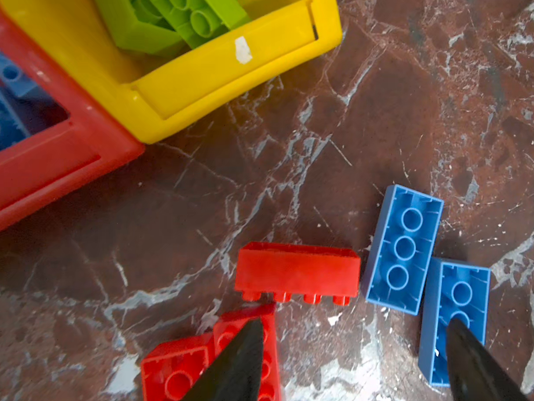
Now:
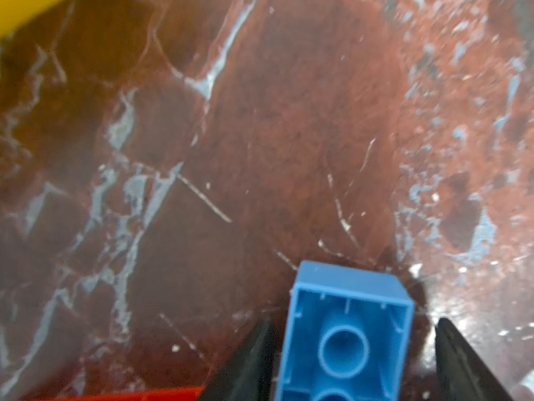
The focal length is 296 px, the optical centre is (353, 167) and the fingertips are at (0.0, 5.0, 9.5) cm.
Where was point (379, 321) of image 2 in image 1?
[426, 211]
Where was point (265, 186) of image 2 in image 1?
[369, 150]
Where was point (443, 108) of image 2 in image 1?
[456, 124]
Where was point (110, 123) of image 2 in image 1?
[301, 110]
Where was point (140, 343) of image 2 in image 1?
[302, 220]
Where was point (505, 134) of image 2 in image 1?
[485, 140]
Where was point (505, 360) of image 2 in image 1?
[481, 255]
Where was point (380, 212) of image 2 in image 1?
[423, 170]
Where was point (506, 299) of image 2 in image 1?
[482, 223]
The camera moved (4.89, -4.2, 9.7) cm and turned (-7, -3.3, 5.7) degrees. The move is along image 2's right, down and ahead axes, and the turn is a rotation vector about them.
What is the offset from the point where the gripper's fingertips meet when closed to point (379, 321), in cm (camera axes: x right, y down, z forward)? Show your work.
Same point in image 1: (426, 211)
Lens distortion: small
Corrected for the turn = (426, 211) rotated by (7, 3.3, -5.7) degrees = (446, 167)
Shift in y = 167 - 321 = -154 px
Pixels from centre = 167 - 167 = 0 px
Depth = (focal length × move down - pixels from centre × move ahead) / shift = (296 × (-4.2) - 0 × 9.7) / (-154) = (-1243.2 - 0) / (-154) = -1243.2 / (-154) = 8.1 cm
Right of the camera ≈ 0.7 cm
Down from the camera ≈ 3.9 cm
From the fingertips = (right, down, depth) - fingertips = (0.7, 3.9, 8.1) - (0.0, 5.0, 9.5) = (0.7, -1.1, -1.4) cm
Is that point where the fingertips would close? maybe
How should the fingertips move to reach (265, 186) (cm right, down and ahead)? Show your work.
Same point in image 1: (369, 150)
Lens distortion: small
Corrected for the turn = (369, 150) rotated by (7, 3.3, -5.7) degrees = (383, 111)
Shift in x = 383 - 265 = 118 px
Pixels from centre = 383 - 353 = 30 px
Depth = (focal length × move right - pixels from centre × move ahead) / shift = (296 × 4.89 - 30 × 9.7) / 118 = (1447.44 - 291) / 118 = 1156.44 / 118 = 9.8 cm
Right of the camera = (x - centre x) × depth / focal length = (265 - 353) × 9.8 / 296 = -2.9 cm
Down from the camera = (y - centre y) × depth / focal length = (186 - 167) × 9.8 / 296 = 0.6 cm
From the fingertips = (right, down, depth) - fingertips = (-2.9, 0.6, 9.8) - (0.0, 5.0, 9.5) = (-2.9, -4.4, 0.3) cm
Is that point where the fingertips would close? no
